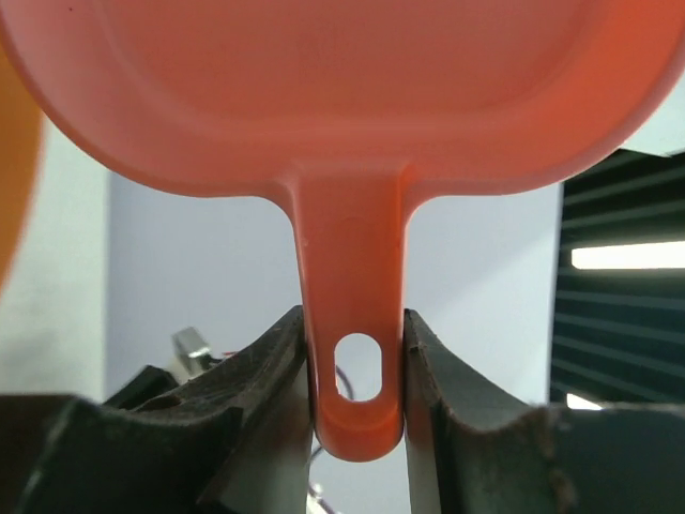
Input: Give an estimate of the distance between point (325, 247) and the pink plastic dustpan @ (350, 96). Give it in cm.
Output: 3.5cm
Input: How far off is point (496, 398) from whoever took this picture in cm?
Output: 7.5cm
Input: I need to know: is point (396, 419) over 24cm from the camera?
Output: no
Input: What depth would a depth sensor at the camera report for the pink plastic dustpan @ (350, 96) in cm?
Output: 10.7cm
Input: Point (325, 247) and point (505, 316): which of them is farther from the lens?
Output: point (505, 316)
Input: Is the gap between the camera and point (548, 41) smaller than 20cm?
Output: yes
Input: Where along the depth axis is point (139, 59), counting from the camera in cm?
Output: 11.0cm
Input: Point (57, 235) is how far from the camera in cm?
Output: 66.9cm
